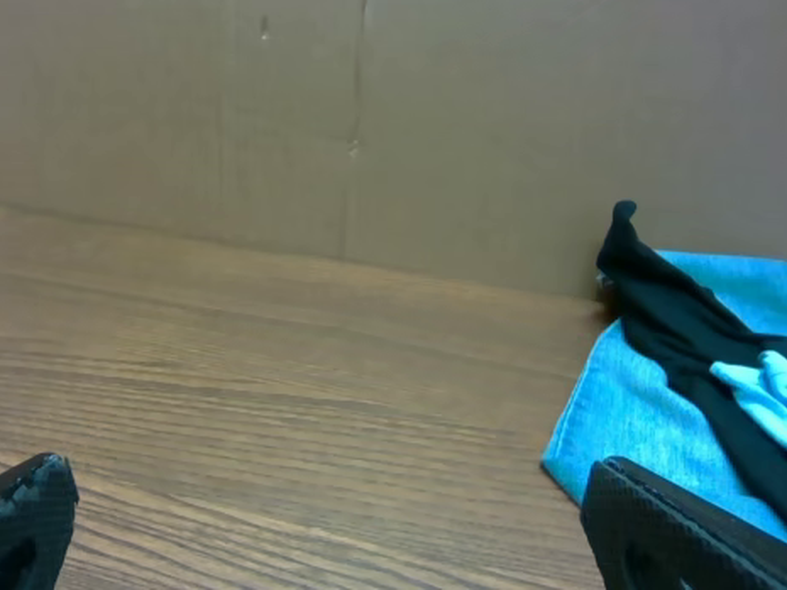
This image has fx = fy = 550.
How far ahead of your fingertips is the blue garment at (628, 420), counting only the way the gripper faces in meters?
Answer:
0.253 m
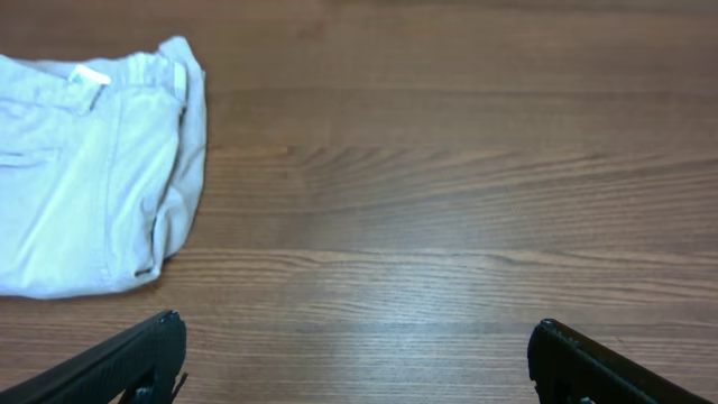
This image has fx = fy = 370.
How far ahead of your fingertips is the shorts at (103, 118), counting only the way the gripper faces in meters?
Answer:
0.287 m
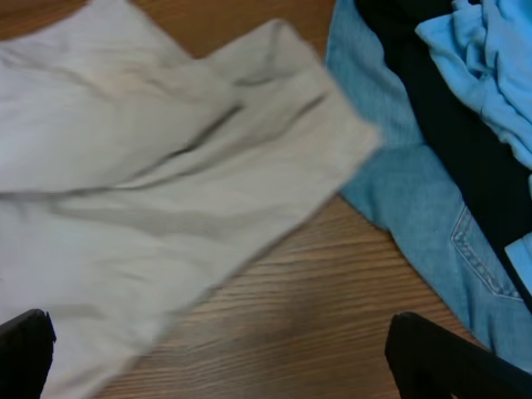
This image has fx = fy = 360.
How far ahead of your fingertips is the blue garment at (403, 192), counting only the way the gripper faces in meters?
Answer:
0.253 m
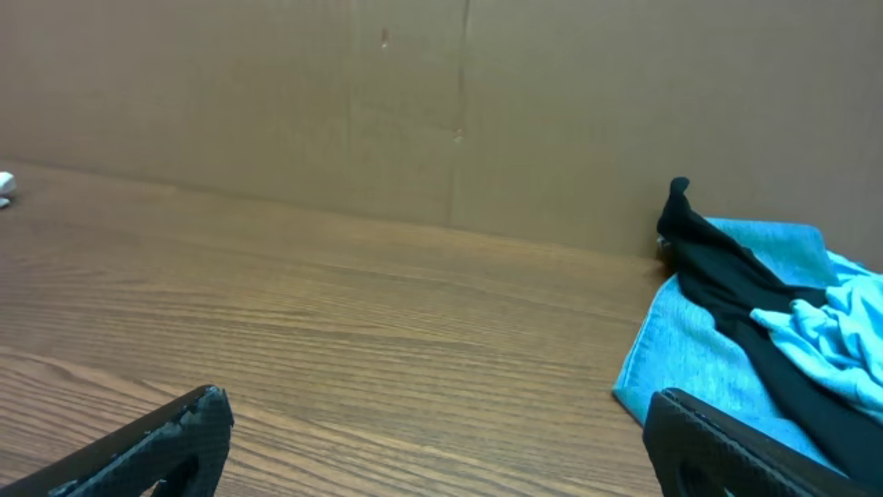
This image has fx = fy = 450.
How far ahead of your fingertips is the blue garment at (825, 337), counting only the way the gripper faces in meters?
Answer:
0.244 m
